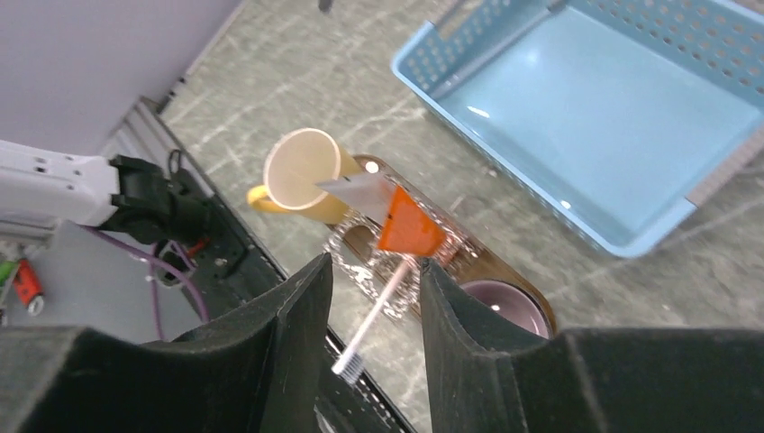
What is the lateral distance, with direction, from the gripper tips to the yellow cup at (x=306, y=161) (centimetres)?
8.1 to the left

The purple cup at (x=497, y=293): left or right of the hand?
right

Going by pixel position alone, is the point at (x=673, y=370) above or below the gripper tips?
below

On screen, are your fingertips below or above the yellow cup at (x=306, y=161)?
below

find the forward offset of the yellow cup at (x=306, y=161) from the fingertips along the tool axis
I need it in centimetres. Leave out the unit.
22.3

